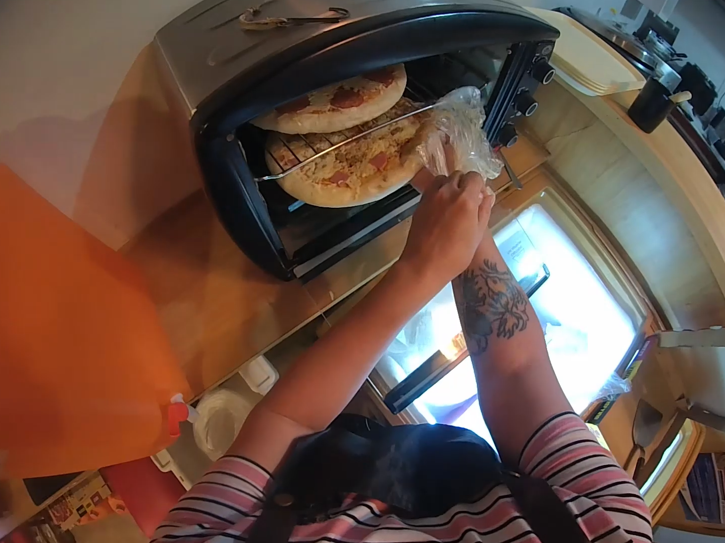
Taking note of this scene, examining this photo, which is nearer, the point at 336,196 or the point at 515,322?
the point at 515,322

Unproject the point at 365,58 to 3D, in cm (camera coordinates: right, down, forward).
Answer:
(0.0, -14.9, 18.0)

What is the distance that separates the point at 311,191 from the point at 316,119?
85mm

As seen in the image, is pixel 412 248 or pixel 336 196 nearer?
pixel 412 248

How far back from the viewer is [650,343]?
1.427 ft

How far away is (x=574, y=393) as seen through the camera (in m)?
0.653

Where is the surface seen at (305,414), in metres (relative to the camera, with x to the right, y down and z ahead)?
(-0.057, 0.138, 0.275)

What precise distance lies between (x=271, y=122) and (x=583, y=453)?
0.439 metres

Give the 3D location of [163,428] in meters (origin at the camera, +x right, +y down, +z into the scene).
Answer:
(-0.267, 0.203, 0.308)

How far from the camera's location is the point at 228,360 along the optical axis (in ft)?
1.409

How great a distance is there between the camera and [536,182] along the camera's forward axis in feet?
2.068

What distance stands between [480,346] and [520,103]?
0.362m

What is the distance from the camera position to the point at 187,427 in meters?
0.597

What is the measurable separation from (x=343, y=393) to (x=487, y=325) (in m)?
0.157

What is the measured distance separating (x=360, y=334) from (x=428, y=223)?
0.383 feet

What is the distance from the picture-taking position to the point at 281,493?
0.614ft

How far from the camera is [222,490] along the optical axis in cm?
17.7

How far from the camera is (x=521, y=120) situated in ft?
2.014

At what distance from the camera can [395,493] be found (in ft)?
0.624

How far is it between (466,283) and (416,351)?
31.9cm
